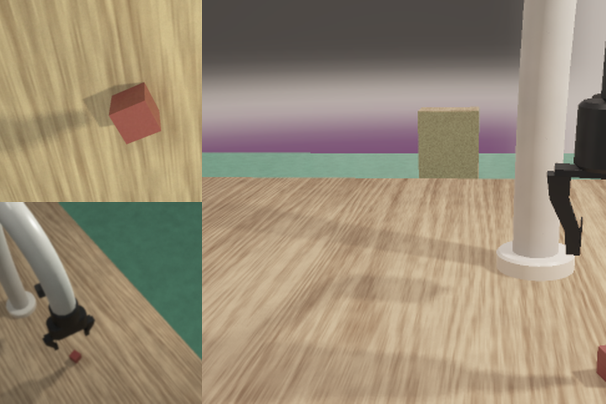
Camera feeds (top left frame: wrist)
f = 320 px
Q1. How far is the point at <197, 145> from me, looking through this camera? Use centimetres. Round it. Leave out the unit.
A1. 22

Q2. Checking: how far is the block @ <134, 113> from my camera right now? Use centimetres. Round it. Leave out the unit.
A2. 19

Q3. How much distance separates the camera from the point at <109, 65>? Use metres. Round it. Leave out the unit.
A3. 0.20

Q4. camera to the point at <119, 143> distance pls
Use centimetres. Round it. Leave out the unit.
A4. 23

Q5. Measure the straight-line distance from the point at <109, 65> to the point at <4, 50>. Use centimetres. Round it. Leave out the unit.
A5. 6

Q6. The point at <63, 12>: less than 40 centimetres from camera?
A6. yes

